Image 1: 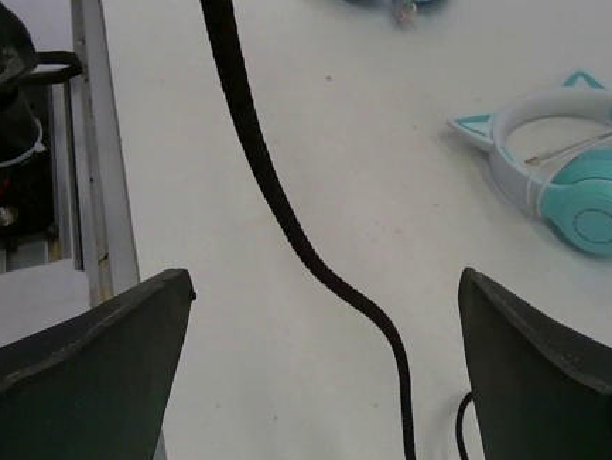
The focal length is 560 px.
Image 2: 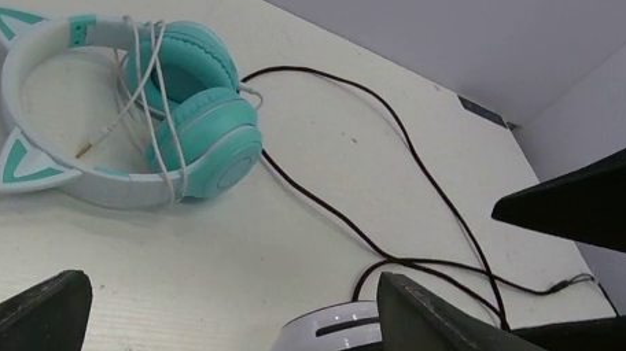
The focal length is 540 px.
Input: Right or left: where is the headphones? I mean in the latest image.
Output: left
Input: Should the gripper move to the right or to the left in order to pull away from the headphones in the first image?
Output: left
